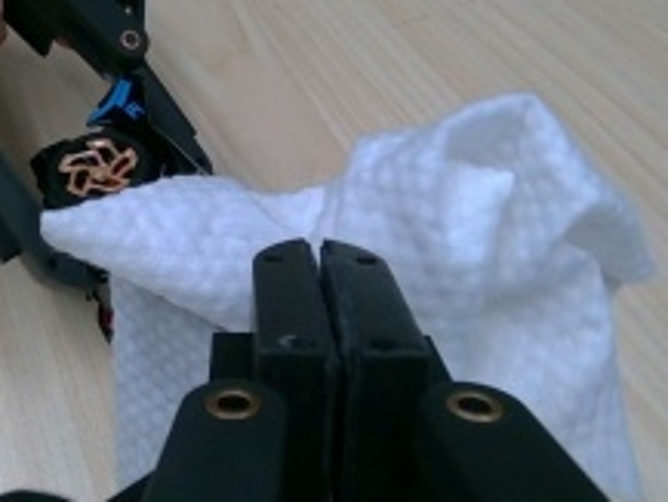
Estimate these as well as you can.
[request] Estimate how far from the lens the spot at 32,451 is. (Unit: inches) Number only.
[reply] 6.4
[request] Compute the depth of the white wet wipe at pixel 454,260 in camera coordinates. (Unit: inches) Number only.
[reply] 3.7
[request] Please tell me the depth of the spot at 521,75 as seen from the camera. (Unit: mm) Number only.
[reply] 274
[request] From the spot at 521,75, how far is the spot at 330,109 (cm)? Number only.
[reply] 8.0
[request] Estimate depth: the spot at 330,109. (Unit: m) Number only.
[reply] 0.250
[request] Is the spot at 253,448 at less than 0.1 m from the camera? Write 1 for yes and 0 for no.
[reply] 1
